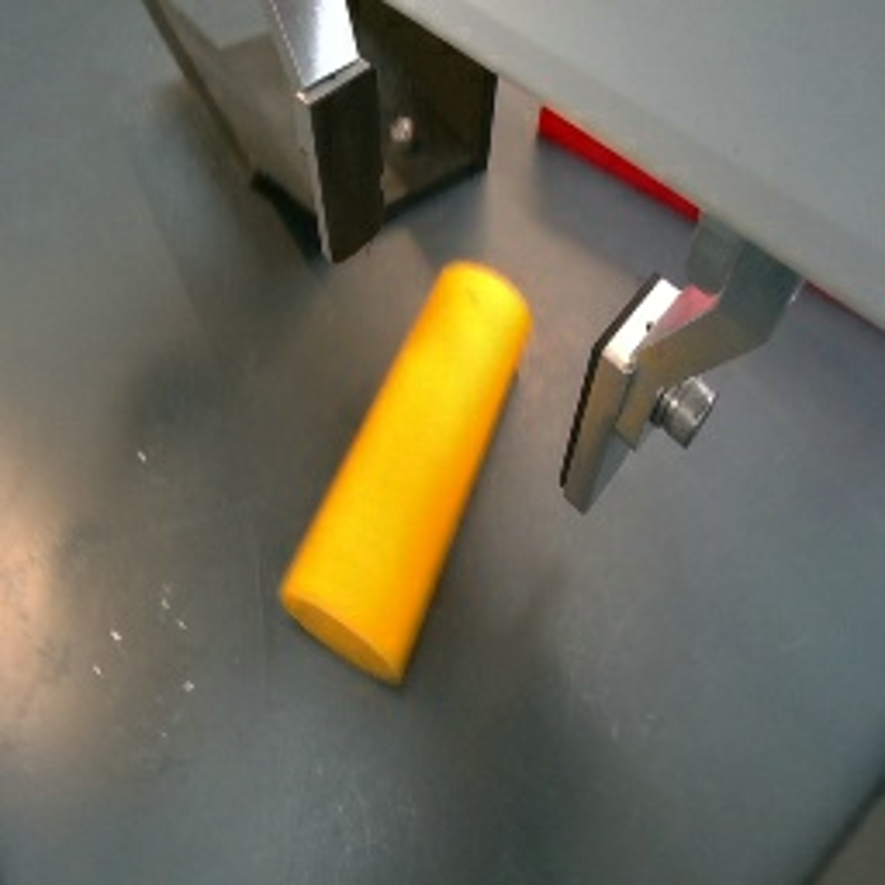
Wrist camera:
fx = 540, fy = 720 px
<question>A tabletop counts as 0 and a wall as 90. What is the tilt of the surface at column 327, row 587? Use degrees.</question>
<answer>9</answer>
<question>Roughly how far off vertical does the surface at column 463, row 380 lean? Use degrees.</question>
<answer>75</answer>
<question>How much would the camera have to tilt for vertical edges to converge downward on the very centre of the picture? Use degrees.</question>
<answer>34</answer>
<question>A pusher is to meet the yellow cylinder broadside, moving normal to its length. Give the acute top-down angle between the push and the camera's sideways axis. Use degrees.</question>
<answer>21</answer>
